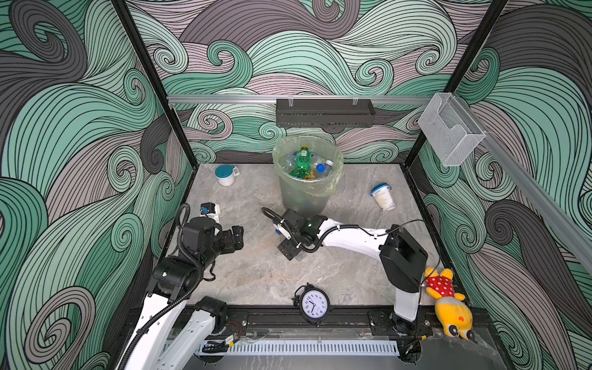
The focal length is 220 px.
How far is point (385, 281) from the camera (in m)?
0.84
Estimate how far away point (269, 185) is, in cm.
114.5
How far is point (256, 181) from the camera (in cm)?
117.1
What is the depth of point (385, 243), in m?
0.49
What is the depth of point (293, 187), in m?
0.87
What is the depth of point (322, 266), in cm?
87.7
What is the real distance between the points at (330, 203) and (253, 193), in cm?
38.0
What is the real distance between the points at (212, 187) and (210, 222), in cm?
65.1
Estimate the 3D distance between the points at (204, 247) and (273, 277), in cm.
42.6
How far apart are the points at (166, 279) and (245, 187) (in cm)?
72.1
